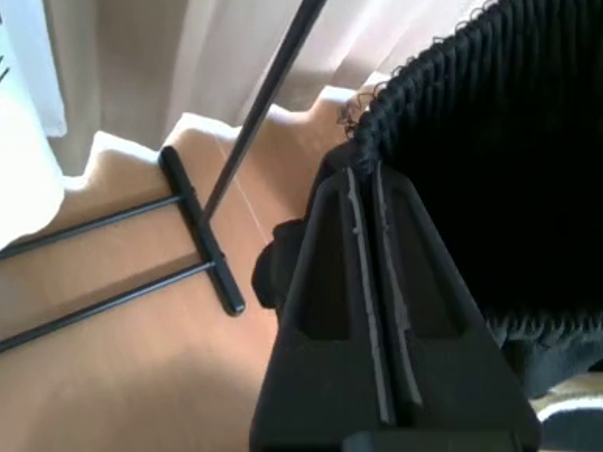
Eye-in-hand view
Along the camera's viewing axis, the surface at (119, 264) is 1069 millimeters out.
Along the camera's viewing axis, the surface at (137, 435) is 967 millimeters out.
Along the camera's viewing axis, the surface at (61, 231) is 1045 millimeters out.
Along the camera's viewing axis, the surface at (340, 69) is 1220 millimeters out.
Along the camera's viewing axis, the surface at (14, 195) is 614 millimeters out.
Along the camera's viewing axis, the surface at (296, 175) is 1295 millimeters out.
